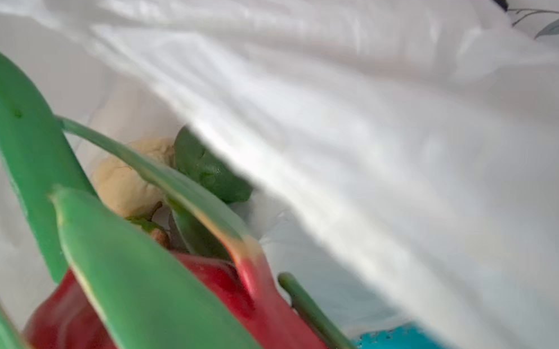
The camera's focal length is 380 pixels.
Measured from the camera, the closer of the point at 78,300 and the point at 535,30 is the point at 78,300.
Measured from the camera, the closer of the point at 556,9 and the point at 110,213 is the point at 110,213.
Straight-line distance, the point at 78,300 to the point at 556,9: 17.8 inches.
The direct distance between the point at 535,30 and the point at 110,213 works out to 16.6 inches.
